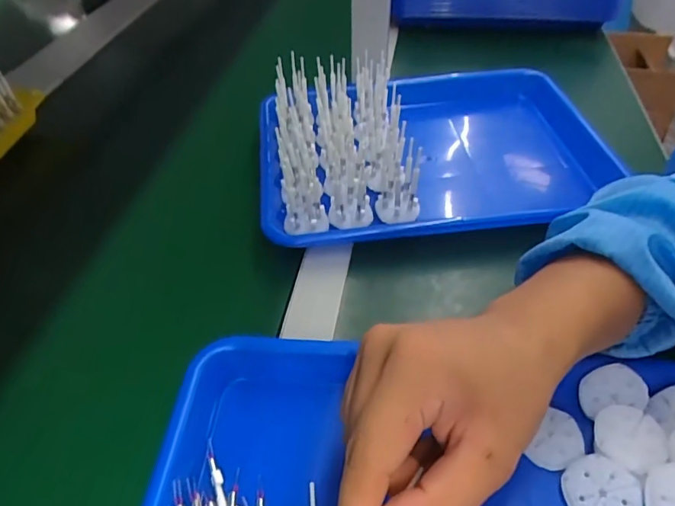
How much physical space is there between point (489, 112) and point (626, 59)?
3.176ft

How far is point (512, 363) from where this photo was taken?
8.99 inches

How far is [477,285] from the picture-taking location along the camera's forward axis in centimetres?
38.9

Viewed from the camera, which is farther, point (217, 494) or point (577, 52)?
point (577, 52)

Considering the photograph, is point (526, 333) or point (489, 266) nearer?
point (526, 333)

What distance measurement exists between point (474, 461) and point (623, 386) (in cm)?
15.3

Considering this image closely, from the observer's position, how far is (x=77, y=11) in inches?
57.05

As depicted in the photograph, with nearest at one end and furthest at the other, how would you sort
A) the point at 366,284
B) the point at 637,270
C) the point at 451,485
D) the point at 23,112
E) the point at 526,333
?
1. the point at 451,485
2. the point at 526,333
3. the point at 637,270
4. the point at 366,284
5. the point at 23,112

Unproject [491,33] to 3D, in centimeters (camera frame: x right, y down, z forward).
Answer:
(22.9, -32.6, 72.3)

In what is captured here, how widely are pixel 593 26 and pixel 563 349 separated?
25.16 inches

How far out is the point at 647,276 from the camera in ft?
0.892

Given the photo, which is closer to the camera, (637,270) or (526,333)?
(526,333)

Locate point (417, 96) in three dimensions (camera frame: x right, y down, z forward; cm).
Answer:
(9.3, -18.2, 56.5)

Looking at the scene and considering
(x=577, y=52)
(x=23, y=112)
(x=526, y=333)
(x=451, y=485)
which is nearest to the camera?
(x=451, y=485)

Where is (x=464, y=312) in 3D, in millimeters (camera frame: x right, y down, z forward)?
(97, 45, 371)

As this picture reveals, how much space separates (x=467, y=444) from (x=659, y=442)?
150mm

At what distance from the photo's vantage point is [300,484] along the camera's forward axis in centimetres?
28.2

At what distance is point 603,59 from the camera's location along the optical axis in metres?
0.755

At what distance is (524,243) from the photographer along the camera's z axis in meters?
0.426

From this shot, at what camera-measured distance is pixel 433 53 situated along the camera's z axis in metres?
0.748

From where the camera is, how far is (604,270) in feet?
0.906

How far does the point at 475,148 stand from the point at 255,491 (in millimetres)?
409

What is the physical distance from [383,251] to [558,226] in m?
0.143
